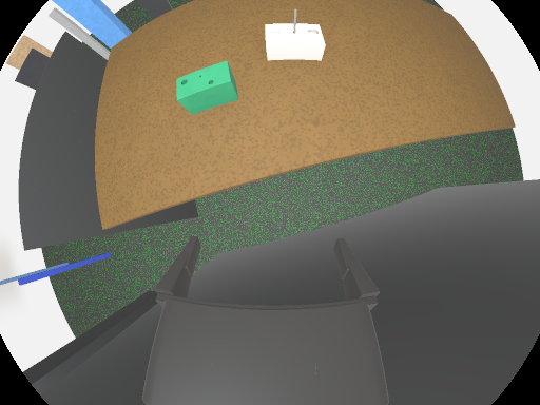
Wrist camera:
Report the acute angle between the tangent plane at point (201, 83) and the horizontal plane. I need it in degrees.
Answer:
1 deg
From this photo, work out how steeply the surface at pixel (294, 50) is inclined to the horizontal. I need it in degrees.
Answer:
90 deg
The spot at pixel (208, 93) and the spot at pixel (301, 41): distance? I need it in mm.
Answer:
229 millimeters
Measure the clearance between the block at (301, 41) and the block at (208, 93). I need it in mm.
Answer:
92 millimeters
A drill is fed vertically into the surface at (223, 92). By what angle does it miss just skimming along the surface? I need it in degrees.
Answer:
0 deg
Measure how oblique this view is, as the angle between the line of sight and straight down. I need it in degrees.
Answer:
3 deg
